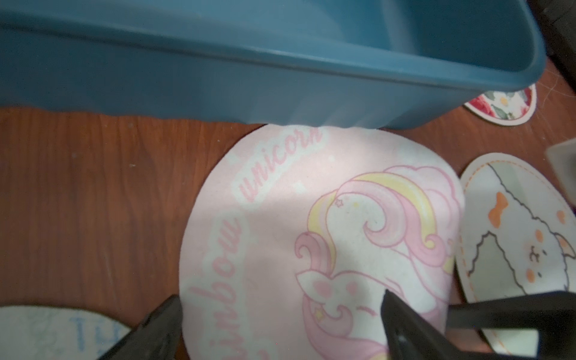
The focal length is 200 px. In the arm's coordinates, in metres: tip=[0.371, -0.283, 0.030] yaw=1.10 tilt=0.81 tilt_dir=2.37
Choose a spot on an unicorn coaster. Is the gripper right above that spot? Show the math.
Unicorn coaster: pixel (311, 233)
Spot straight below the gripper: (275, 292)
Error right in the image: about 0.021 m
Error up in the image: about 0.029 m
Image right, in the arm's axes = (cos(yaw), sin(yaw)) = (cos(1.10), sin(1.10)) = (0.454, 0.891)
Image up, in the arm's axes = (-sin(yaw), cos(yaw)) = (-0.891, 0.454)
Move = error right * image right + error up * image up = 0.021 * (0.454, 0.891) + 0.029 * (-0.891, 0.454) = (-0.016, 0.032) m
Goal = tip + move = (0.371, -0.283) + (-0.016, 0.032) = (0.355, -0.251) m
Distance to move = sqrt((-0.016)^2 + 0.032^2) = 0.036 m
Lined up (within 0.02 m)? 0.036 >= 0.02, so no
